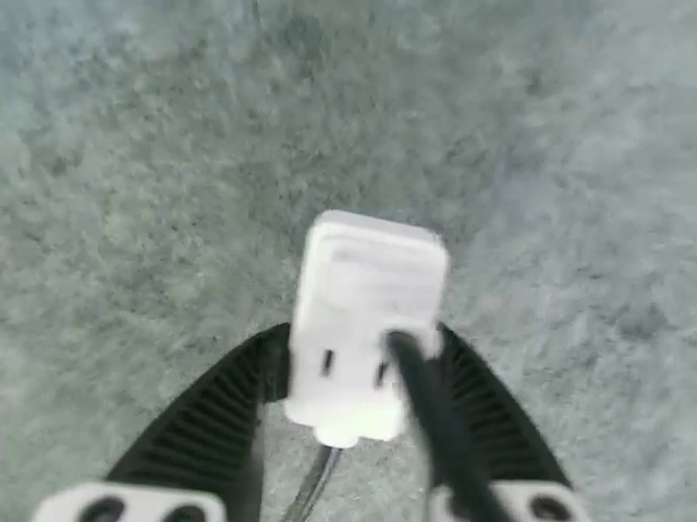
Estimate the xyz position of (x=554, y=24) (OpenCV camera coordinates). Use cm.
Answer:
(5.0, -6.0, 12.5)

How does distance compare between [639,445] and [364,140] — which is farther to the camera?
[639,445]

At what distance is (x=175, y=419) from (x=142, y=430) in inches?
3.23

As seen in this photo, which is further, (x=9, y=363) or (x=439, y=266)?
(x=9, y=363)

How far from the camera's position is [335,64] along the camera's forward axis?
0.412ft

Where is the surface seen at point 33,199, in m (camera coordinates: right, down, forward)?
(-0.088, -0.017, 0.132)

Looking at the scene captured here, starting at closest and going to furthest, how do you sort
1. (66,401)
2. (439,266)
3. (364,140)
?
(439,266) → (364,140) → (66,401)

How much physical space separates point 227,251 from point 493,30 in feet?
0.302

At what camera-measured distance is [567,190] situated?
0.456ft

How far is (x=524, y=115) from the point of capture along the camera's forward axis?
13.2 centimetres

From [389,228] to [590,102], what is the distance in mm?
69

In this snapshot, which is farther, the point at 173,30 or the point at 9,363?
the point at 9,363

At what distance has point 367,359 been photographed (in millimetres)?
111

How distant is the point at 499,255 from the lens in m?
0.144

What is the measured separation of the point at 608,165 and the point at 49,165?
0.151m

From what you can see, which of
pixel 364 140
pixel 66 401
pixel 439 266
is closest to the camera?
pixel 439 266

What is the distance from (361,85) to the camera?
127 millimetres

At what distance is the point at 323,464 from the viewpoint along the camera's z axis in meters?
0.166

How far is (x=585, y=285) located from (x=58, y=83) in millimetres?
155

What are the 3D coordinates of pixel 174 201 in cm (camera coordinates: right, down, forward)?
(-5.0, -1.6, 13.4)

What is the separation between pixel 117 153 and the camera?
0.130 metres

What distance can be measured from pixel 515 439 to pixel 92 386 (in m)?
0.127

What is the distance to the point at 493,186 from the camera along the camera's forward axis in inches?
5.41
